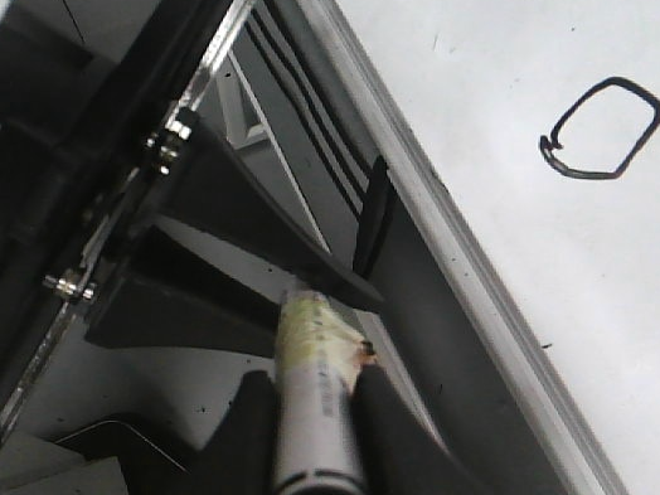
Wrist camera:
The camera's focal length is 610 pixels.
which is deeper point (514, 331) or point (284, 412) point (514, 331)
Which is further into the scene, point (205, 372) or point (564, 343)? point (205, 372)
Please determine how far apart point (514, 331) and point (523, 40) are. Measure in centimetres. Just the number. 11.7
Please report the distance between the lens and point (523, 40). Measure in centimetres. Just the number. 24.6
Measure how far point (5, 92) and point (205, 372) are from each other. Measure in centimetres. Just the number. 105.1
